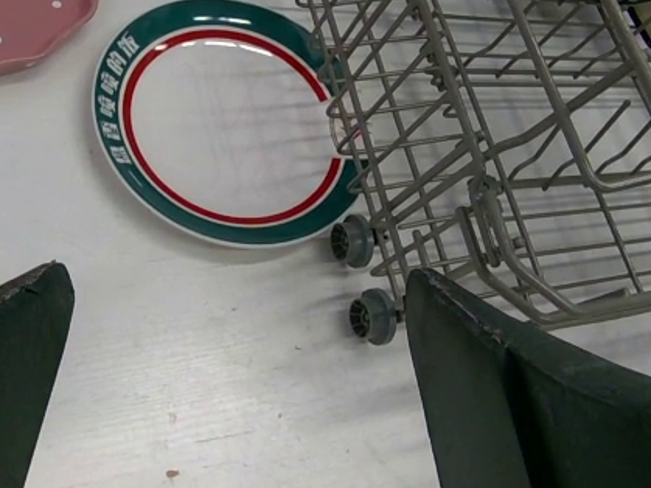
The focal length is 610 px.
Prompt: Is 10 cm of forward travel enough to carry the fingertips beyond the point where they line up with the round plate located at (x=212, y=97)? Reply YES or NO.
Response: NO

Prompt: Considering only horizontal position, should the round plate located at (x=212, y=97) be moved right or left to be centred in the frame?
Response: right

